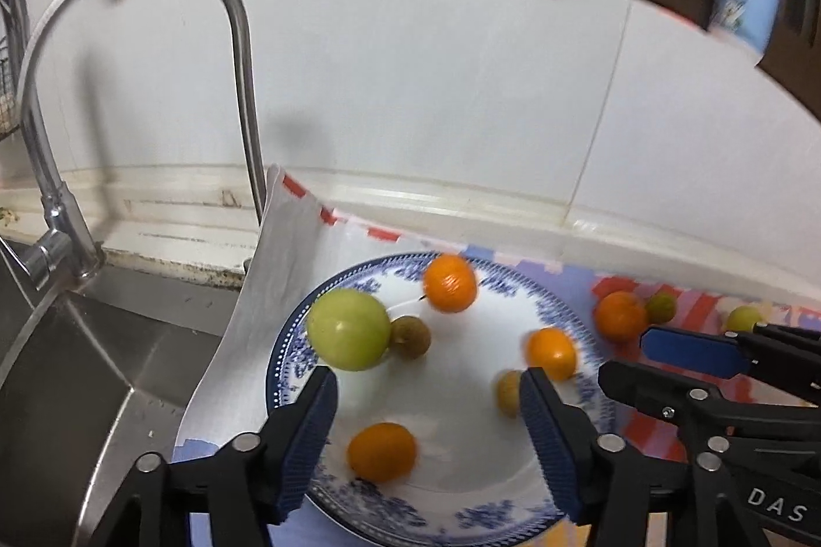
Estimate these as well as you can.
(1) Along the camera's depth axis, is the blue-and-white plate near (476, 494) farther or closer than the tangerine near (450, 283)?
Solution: Closer.
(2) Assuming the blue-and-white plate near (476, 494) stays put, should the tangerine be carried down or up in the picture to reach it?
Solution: Down.
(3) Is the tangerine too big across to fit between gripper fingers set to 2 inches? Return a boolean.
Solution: False
